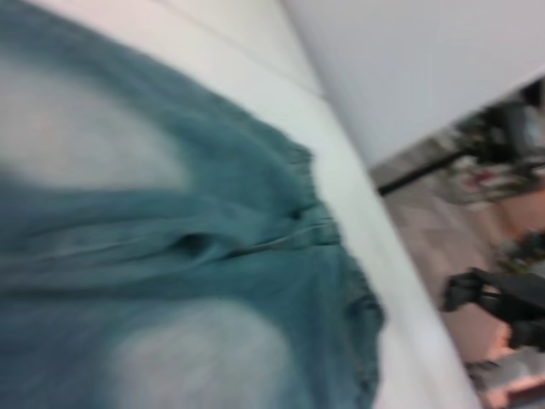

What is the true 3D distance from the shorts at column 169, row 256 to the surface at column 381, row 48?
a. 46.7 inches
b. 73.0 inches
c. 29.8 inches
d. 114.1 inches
c
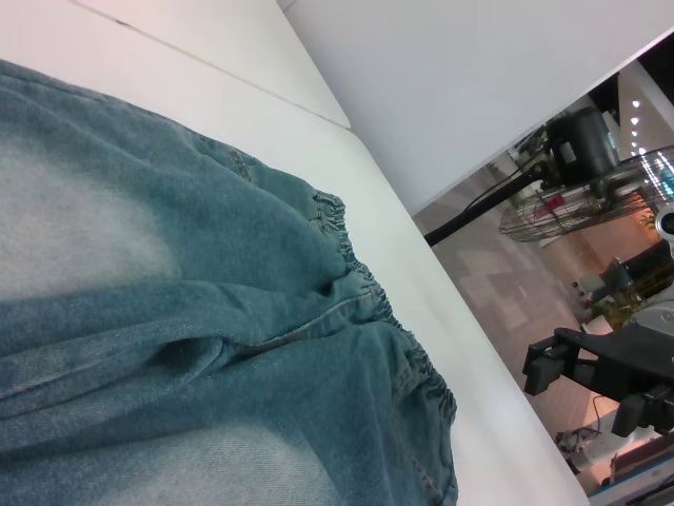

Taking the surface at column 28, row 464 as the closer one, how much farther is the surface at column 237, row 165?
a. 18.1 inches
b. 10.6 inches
b
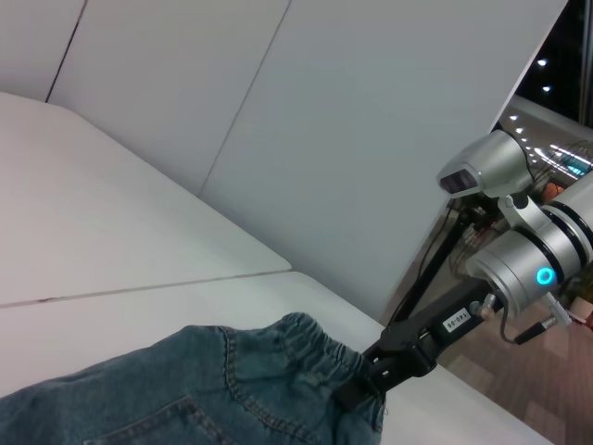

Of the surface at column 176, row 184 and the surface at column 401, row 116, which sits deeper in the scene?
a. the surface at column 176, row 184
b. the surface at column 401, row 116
a
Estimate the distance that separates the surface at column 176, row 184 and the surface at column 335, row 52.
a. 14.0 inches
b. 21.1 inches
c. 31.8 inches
a
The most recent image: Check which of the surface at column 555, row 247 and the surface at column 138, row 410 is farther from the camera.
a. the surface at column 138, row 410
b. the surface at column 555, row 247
b
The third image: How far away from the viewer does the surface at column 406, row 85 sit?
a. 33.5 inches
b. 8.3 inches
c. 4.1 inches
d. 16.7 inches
a
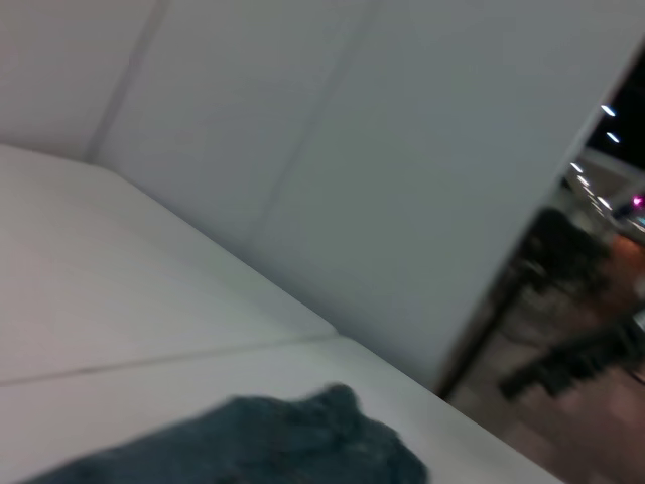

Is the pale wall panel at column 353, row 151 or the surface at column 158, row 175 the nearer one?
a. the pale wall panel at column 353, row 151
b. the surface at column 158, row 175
a
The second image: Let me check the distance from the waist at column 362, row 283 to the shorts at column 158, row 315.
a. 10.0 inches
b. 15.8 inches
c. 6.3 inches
a
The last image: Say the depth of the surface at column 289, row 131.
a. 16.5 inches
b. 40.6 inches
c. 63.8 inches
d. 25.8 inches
b
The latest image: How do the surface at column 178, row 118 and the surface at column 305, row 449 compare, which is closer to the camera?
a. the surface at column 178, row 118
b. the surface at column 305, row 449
b
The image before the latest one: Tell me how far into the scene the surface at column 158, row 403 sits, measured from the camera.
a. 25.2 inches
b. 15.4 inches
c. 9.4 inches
b
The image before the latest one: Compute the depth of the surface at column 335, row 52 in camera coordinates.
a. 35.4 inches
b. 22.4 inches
a
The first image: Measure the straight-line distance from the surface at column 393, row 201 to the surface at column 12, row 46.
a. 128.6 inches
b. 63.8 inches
a
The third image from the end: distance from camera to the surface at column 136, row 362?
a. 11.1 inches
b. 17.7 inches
a
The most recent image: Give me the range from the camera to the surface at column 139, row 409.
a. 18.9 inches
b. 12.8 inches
a
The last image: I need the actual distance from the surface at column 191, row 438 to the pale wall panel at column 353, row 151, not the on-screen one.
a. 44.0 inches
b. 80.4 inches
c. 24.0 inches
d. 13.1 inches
c
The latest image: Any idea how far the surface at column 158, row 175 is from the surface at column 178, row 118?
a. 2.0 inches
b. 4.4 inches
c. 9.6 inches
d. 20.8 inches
b
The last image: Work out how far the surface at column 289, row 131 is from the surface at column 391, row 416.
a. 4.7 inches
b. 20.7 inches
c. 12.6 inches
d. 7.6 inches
b
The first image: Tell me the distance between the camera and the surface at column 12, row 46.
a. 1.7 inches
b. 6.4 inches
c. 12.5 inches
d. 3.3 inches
c
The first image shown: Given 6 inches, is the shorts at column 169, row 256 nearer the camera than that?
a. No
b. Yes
a
